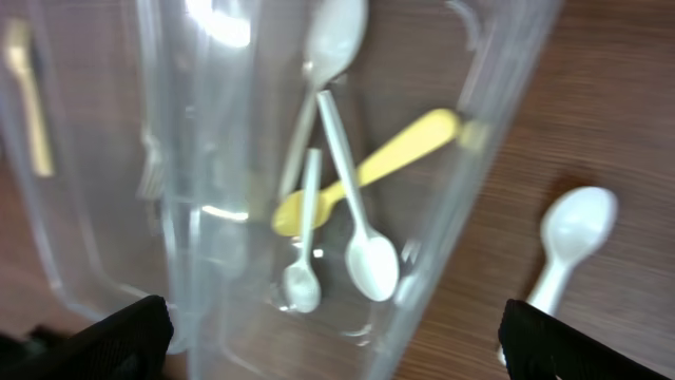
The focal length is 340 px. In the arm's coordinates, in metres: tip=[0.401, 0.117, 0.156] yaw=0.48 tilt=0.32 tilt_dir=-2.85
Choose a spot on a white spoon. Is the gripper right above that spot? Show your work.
White spoon: pixel (371, 258)
Spot straight below the gripper: (406, 162)
Offset right in the picture: about -0.022 m
Offset up in the picture: about -0.083 m
Picture right, in the arm's axes = (cos(yaw), sin(yaw)) = (cos(0.48), sin(0.48)) = (0.887, 0.462)
Picture up, in the arm's axes = (-sin(yaw), cos(yaw)) = (-0.462, 0.887)
Move = offset right * picture right + offset up * picture up = -0.022 * (0.887, 0.462) + (-0.083) * (-0.462, 0.887) = (0.019, -0.084) m
Goal = tip + move = (0.401, 0.117) + (0.019, -0.084) = (0.420, 0.033) m
Distance to move = sqrt(0.019^2 + (-0.084)^2) = 0.086 m
Lined up (within 0.02 m)? 0.086 >= 0.02, so no
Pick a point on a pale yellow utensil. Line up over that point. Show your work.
Pale yellow utensil: pixel (429, 132)
Spot straight below the gripper: (406, 162)
Offset right in the picture: about 0.013 m
Offset up in the picture: about 0.021 m
Picture right, in the arm's axes = (cos(yaw), sin(yaw)) = (cos(0.48), sin(0.48)) = (0.887, 0.462)
Picture up, in the arm's axes = (-sin(yaw), cos(yaw)) = (-0.462, 0.887)
Move = offset right * picture right + offset up * picture up = 0.013 * (0.887, 0.462) + 0.021 * (-0.462, 0.887) = (0.002, 0.025) m
Goal = tip + move = (0.401, 0.117) + (0.002, 0.025) = (0.403, 0.142) m
Distance to move = sqrt(0.002^2 + 0.025^2) = 0.025 m
Lined up to begin with (within 0.02 m)? 0.025 >= 0.02, so no
